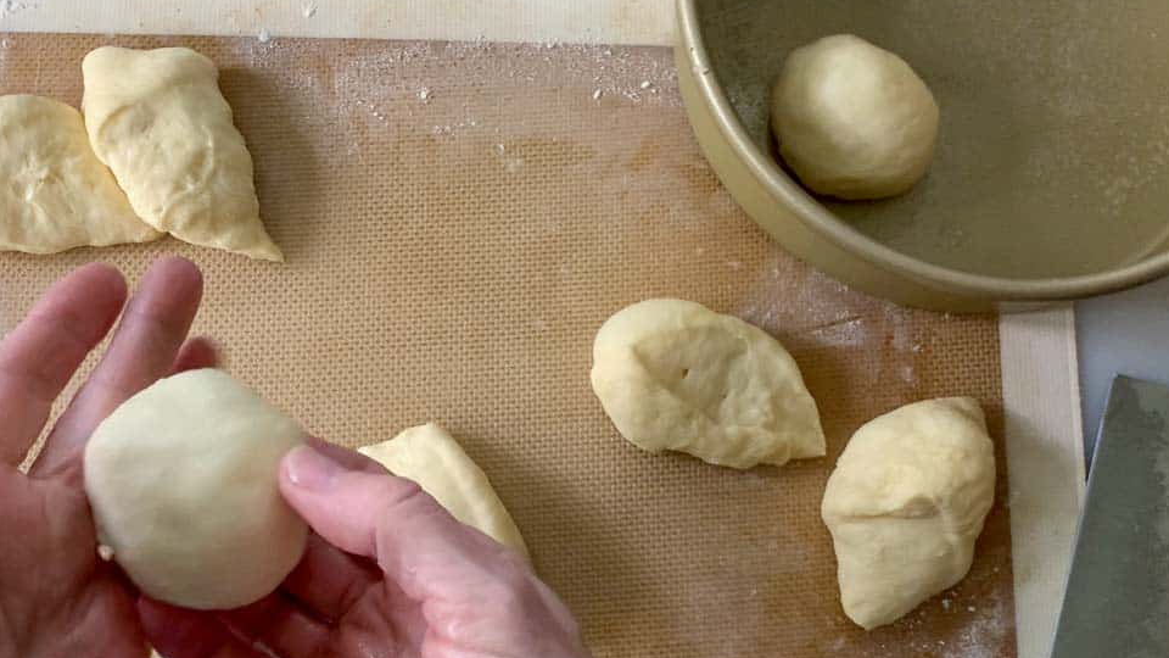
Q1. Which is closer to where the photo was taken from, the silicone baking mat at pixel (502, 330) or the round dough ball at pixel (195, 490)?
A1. the round dough ball

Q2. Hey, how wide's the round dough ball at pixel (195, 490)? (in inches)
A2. 2.5 in

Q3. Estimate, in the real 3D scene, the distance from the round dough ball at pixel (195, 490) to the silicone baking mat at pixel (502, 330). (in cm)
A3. 16.8 cm

